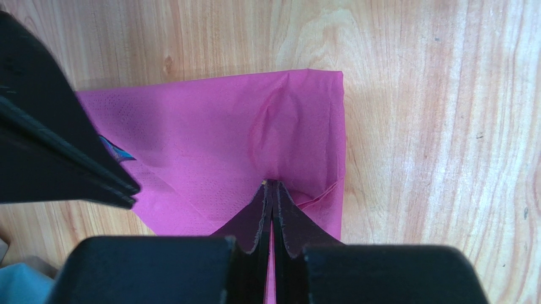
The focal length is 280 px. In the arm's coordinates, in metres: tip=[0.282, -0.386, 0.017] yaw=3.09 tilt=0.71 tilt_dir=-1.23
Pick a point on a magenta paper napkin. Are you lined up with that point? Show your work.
Magenta paper napkin: pixel (209, 139)
Going straight down, the gripper lands at: (276, 185)
Gap right in the image ≈ -0.036 m
Gap up in the image ≈ 0.025 m
Image right, in the arm's axes = (cos(yaw), sin(yaw)) = (cos(3.09), sin(3.09)) = (-0.999, 0.052)
Image up, in the arm's axes = (-sin(yaw), cos(yaw)) = (-0.052, -0.999)
Move = gap right × image right + gap up × image up = -0.036 × (-0.999, 0.052) + 0.025 × (-0.052, -0.999) = (0.035, -0.027) m
Goal = tip + move = (0.282, -0.386) + (0.035, -0.027) = (0.317, -0.413) m
Distance to move = √(0.035² + (-0.027)²) = 0.044 m
Lined up (within 0.02 m)? 0.044 ≥ 0.02, so no
